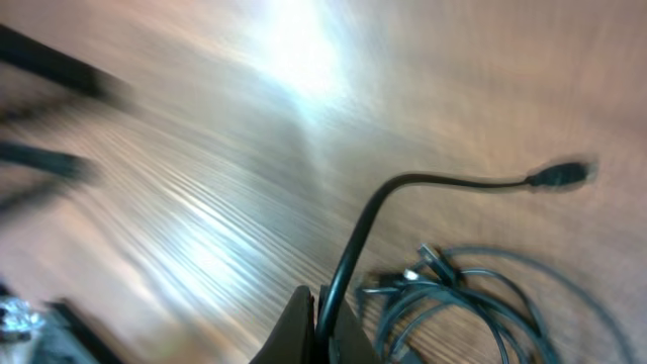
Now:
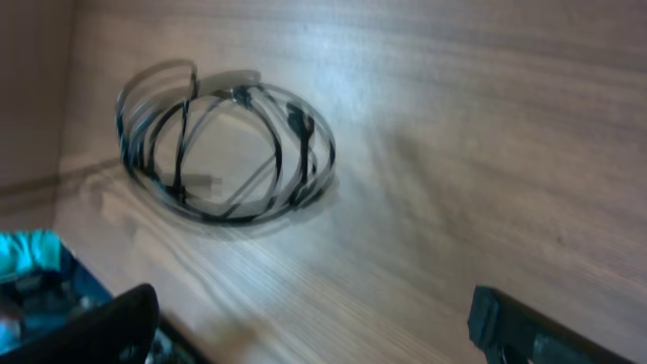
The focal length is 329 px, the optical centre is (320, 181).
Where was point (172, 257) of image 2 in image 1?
[104, 240]
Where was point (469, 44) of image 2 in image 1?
out of view
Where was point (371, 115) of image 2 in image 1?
[427, 38]
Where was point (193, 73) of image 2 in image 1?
out of view
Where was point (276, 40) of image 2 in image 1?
out of view
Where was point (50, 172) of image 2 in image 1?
out of view
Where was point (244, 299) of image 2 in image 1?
[206, 302]
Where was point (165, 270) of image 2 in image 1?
[92, 258]
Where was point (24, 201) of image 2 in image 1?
out of view
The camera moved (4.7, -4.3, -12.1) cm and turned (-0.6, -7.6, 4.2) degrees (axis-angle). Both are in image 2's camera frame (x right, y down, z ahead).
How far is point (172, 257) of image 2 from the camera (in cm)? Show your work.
Match in image 1: (104, 240)
Lens distortion: small
Without the rotation = (104, 240) rotated by (0.6, 7.6, -4.2) degrees = (166, 245)
Disparity in y = 245 - 257 = -12 px
Pixels from centre = 245 - 181 = 64 px
Depth = (focal length * move down - pixels from centre * move ahead) / disparity = (329 * (-4.3) - 64 * (-12.1)) / (-12) = (-1414.7 - (-774.4)) / (-12) = -640.3 / (-12) = 53.4 cm
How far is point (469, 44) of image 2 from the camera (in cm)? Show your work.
Match in image 1: out of view, so can't triangulate
Estimated depth ~ 29.1 cm
